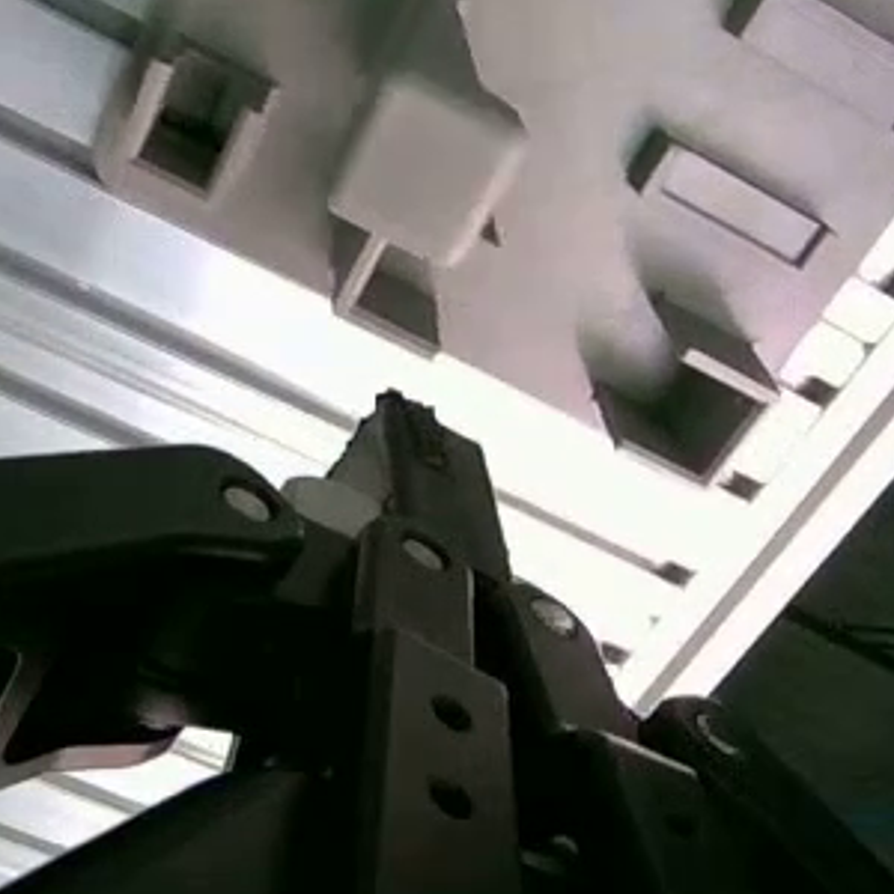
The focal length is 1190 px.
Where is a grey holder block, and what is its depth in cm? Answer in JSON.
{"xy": [695, 421], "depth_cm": 36.2}
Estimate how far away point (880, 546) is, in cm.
133.5
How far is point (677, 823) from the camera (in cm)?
9.7
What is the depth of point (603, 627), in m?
0.433
